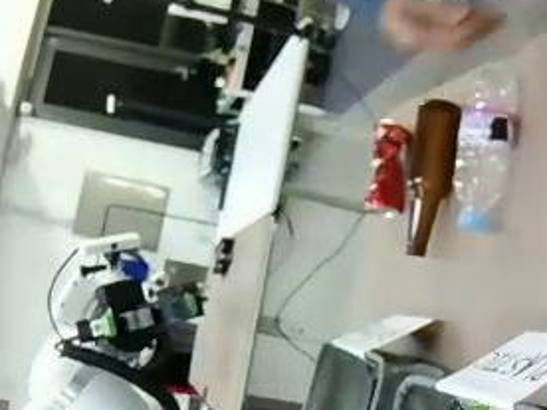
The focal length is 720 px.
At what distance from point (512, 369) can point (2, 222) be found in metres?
5.259

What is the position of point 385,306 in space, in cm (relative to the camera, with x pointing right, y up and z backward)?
(16.2, -14.3, -102.6)

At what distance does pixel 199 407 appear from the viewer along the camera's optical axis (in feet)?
8.125

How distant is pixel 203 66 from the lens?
17.420 ft

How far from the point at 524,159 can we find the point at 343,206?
234.6cm

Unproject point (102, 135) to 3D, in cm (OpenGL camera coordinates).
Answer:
(-132.5, 55.2, -551.5)

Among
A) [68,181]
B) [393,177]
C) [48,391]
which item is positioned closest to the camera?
[48,391]

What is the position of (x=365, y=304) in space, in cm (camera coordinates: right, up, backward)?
(14.3, -15.1, -110.1)

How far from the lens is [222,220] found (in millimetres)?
2859

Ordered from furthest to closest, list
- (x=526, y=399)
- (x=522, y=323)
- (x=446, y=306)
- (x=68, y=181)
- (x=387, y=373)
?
1. (x=68, y=181)
2. (x=446, y=306)
3. (x=387, y=373)
4. (x=522, y=323)
5. (x=526, y=399)

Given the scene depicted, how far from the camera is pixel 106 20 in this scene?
508.4cm

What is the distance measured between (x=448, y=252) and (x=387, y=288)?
0.650ft

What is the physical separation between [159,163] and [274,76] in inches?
128.18

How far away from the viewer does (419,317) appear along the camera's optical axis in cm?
89.6

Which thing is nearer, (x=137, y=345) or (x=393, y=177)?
(x=137, y=345)

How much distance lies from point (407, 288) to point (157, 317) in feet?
1.088

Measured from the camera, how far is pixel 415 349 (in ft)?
2.866

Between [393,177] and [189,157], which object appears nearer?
[393,177]

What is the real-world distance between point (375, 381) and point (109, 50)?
4.622 m

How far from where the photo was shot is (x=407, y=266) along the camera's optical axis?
3.181 feet

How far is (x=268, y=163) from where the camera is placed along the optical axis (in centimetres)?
220.5

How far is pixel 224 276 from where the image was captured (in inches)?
100.22

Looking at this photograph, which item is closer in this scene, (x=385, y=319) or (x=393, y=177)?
(x=385, y=319)
